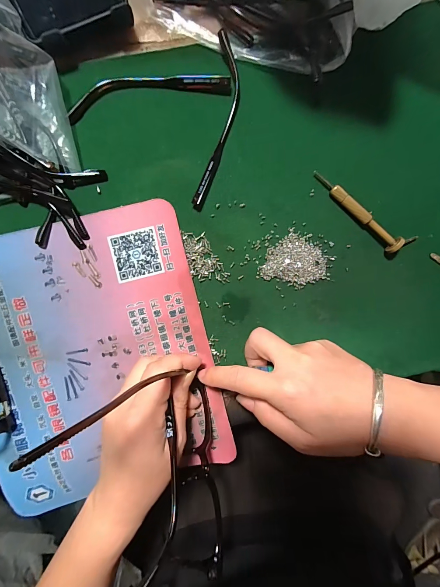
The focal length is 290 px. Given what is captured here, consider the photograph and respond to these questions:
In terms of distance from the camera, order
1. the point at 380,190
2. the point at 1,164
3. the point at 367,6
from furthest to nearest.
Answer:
the point at 380,190 > the point at 1,164 > the point at 367,6

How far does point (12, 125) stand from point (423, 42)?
333 millimetres

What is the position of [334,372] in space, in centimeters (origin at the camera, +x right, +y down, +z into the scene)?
(7.8, 5.4, 19.4)

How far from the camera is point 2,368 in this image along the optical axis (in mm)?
236

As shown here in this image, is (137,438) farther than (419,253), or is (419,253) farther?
(419,253)

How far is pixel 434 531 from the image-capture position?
1188 mm

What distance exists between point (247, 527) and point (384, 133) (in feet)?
1.289

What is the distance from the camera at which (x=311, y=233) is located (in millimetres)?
246

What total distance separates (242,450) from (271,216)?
0.853ft

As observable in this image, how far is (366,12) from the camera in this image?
185 mm

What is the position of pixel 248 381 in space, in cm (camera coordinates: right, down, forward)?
(2.0, 6.1, 19.8)

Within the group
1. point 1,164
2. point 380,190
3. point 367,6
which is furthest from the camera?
point 380,190

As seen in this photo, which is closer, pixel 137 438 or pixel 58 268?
pixel 137 438

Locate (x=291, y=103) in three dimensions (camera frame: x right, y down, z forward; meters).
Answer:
(0.059, -0.157, 0.235)

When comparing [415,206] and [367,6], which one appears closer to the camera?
[367,6]

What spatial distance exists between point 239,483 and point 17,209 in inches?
13.40

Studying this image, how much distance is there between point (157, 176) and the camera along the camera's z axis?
235 mm

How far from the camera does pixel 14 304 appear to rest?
232 mm

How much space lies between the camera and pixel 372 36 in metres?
0.223

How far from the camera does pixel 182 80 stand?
0.740 ft

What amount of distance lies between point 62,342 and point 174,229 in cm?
13.3

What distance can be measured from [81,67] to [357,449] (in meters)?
0.341

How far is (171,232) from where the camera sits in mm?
232
